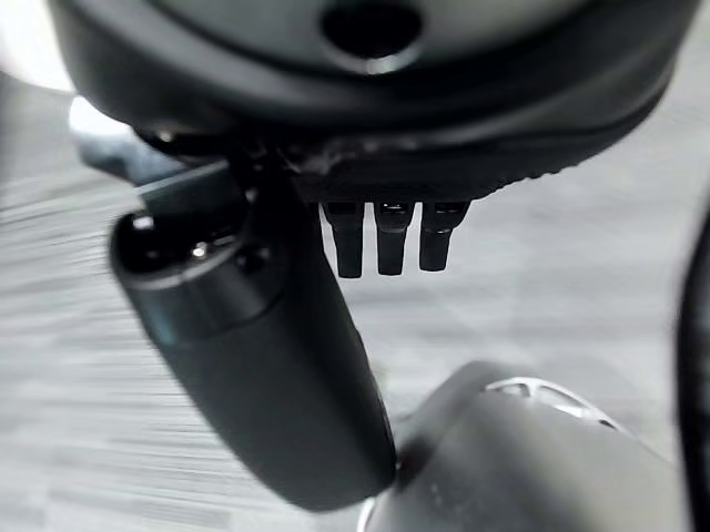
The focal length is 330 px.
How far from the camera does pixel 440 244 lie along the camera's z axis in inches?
6.07

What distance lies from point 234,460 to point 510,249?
2.203 ft

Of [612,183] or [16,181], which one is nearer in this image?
[612,183]

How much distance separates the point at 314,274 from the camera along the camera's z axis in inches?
2.46

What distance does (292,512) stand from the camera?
0.630 m

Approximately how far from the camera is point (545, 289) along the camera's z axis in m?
0.564

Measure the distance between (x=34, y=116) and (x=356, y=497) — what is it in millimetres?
1333

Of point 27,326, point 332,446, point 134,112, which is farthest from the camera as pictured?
point 27,326

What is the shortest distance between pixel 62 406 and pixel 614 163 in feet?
4.211

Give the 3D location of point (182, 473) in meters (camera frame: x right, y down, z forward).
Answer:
(-0.363, 0.416, 0.708)

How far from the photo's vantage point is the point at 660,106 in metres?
0.545

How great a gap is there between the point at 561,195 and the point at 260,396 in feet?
2.137

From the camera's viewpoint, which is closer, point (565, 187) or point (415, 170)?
point (415, 170)

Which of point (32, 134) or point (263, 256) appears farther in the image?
point (32, 134)

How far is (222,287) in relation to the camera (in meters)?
0.051

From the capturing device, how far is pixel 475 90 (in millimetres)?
47

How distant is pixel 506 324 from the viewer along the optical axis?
57.0cm

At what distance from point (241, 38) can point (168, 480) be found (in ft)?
2.968

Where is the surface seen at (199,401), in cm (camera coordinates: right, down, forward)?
(-3.1, 2.5, 6.8)

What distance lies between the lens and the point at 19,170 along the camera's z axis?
927 millimetres

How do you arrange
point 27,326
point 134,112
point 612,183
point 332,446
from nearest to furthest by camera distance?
point 134,112
point 332,446
point 612,183
point 27,326

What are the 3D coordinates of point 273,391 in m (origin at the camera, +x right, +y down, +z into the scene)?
(-0.016, 0.023, 0.066)

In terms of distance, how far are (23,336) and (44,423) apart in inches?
9.25
